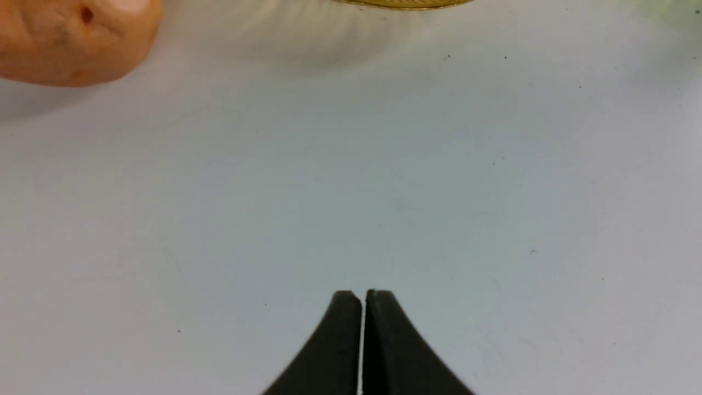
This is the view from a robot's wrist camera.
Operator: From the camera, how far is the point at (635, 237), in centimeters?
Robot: roughly 30.2 cm
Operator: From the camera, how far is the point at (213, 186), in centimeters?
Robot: roughly 26.0 cm
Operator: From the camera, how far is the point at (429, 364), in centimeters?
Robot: roughly 8.2 cm
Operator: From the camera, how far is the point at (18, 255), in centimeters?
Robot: roughly 23.9 cm
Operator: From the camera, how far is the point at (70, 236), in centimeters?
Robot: roughly 24.5 cm
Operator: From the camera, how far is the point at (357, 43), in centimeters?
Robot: roughly 28.7 cm
